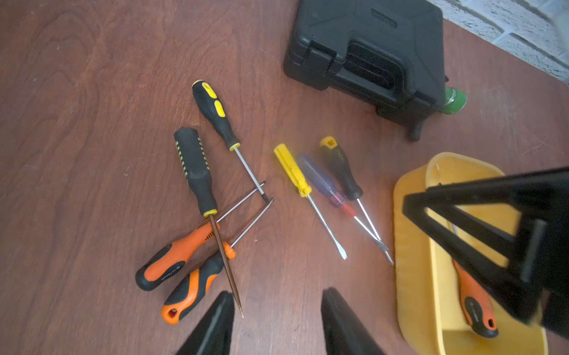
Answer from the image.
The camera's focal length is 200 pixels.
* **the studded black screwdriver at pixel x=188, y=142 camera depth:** 210mm
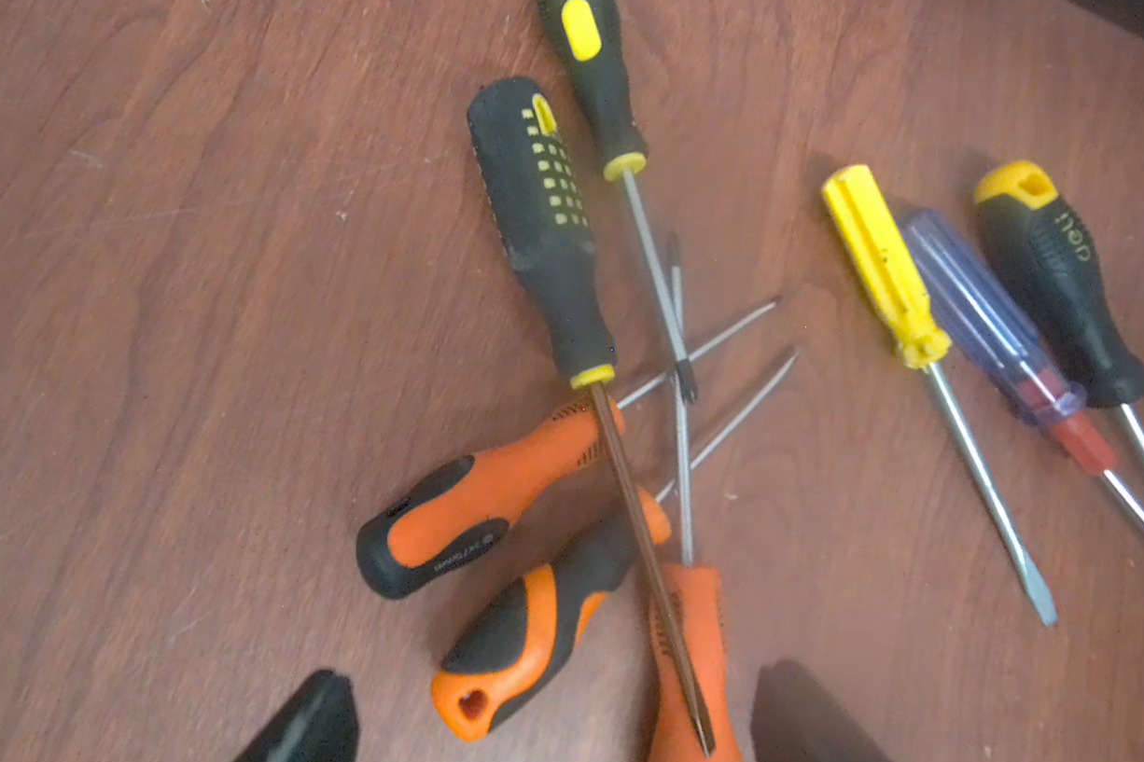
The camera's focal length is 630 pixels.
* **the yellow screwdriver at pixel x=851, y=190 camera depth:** 213mm
